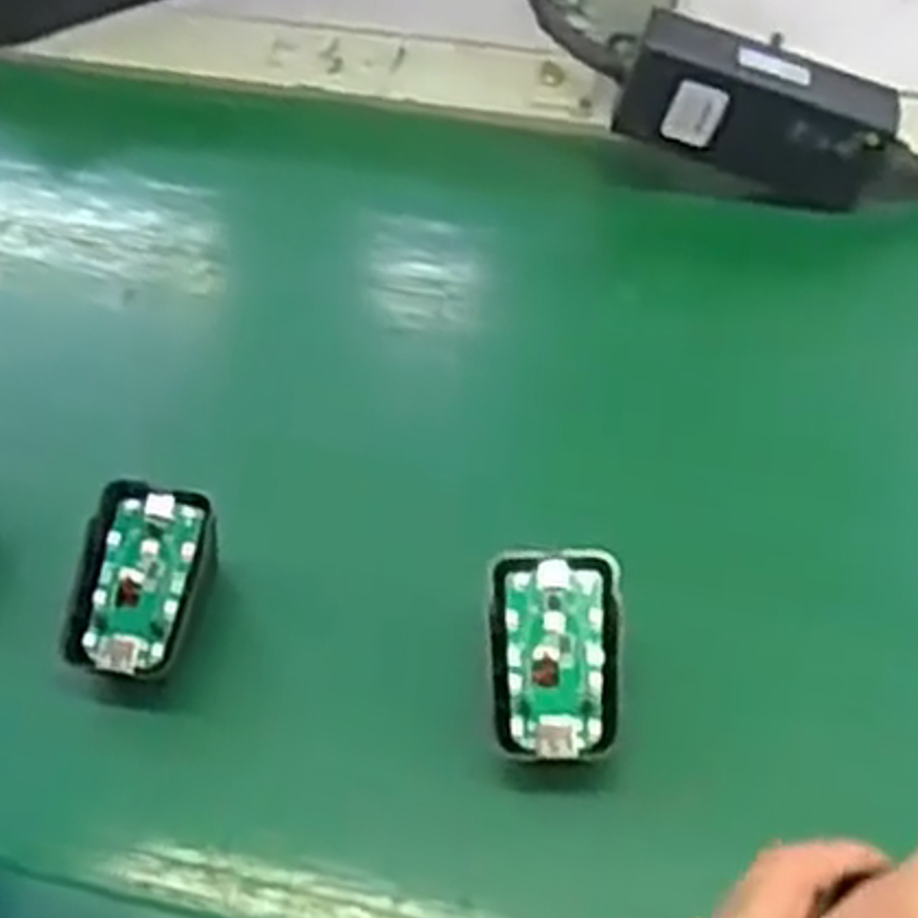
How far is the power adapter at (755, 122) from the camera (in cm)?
63.9
